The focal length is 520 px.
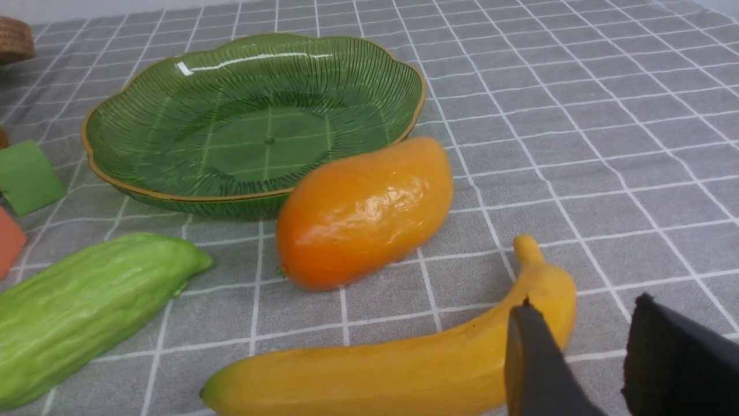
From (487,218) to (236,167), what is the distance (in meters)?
0.190

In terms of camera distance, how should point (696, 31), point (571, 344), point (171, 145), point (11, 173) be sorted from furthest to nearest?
point (696, 31) → point (171, 145) → point (11, 173) → point (571, 344)

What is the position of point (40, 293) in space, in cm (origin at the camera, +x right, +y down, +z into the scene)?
(-15.8, 3.5, 24.4)

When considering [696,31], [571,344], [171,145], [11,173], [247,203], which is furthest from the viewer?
[696,31]

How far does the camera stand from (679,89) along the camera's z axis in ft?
1.424

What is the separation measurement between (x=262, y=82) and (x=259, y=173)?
0.123 m

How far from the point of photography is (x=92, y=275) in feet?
0.835

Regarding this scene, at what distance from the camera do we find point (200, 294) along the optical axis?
29.9 cm

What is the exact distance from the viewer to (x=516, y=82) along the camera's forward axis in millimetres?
463

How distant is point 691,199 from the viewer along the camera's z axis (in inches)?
13.04

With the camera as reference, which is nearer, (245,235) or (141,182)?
(245,235)

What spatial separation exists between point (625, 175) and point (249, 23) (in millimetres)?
458

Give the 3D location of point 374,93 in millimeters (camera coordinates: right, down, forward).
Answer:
(-5, -104, 439)

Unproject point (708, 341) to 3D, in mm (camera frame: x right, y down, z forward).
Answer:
(57, 22, 92)

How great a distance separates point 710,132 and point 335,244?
0.985ft

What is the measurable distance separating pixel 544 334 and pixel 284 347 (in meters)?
0.192

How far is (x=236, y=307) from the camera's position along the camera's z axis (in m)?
0.289

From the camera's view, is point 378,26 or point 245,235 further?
point 378,26

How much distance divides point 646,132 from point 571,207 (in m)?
0.110

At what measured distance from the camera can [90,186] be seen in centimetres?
38.5

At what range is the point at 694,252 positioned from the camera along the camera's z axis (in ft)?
0.976

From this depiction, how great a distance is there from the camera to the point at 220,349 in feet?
0.882

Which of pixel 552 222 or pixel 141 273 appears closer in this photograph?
pixel 141 273
